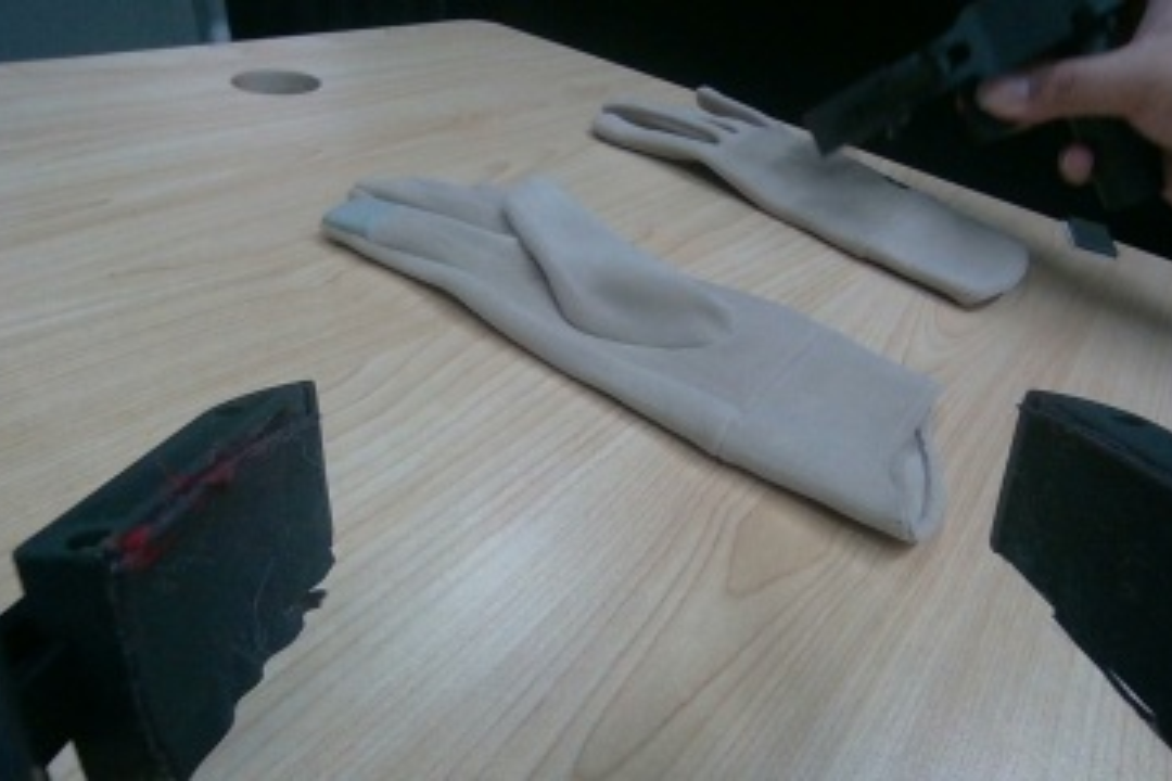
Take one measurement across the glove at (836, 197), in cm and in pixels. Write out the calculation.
True size ≈ 23.9 cm
Edge pixels: (630, 101), (1016, 281)
Size in pixels = sqrt((1016 - 630)^2 + (281 - 101)^2) = 426 px
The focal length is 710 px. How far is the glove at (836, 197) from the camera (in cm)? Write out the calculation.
Depth = focal length * true size / size in pixels = 710 * 23.9 / 426 = 39.8 cm
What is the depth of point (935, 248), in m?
0.329
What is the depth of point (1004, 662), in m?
0.166
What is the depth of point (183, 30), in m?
1.541
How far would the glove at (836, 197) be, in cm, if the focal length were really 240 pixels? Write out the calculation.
Depth = focal length * true size / size in pixels = 240 * 23.9 / 426 = 13.5 cm
